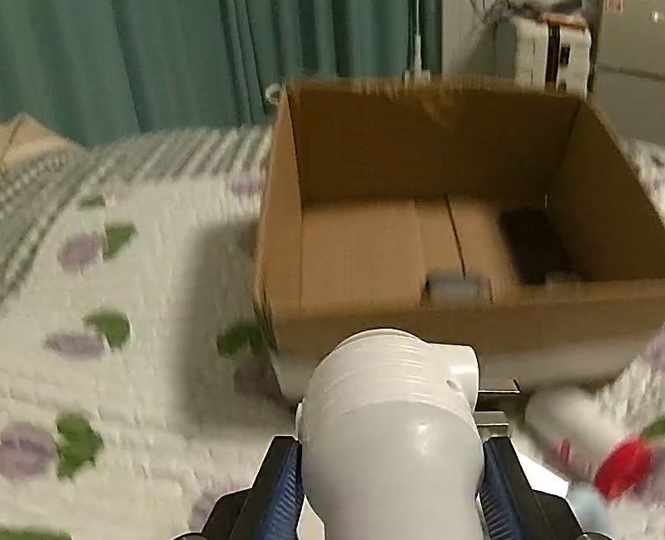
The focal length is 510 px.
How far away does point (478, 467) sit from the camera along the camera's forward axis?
0.098 metres

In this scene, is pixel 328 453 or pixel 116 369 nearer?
pixel 328 453

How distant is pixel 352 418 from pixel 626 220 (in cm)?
26.5

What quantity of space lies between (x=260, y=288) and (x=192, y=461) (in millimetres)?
114

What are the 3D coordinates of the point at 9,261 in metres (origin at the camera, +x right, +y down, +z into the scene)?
(-0.292, -0.014, 0.397)

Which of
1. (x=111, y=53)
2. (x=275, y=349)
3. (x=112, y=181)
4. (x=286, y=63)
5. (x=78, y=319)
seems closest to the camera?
(x=275, y=349)

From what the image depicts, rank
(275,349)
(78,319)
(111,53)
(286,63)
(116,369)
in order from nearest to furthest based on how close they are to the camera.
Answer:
1. (275,349)
2. (116,369)
3. (78,319)
4. (111,53)
5. (286,63)

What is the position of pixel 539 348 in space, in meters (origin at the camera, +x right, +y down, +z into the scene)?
(0.104, 0.039, 0.242)

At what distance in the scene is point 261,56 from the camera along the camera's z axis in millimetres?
2149

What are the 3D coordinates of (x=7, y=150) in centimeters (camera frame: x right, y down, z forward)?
(-45.5, -17.6, 59.9)

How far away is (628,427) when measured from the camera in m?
0.268

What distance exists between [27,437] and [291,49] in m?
2.148

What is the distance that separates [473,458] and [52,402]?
10.61 inches

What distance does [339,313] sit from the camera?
214 millimetres

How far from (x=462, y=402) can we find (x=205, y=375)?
0.748 feet

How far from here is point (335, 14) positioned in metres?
2.008

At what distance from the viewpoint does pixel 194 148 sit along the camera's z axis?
54.1 cm

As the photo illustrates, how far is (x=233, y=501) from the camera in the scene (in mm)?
94

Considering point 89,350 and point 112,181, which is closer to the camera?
point 89,350

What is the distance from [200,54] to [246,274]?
1817 mm

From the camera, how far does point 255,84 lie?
2.211m

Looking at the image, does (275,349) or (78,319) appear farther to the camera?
(78,319)

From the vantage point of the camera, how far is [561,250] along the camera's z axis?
1.188 feet
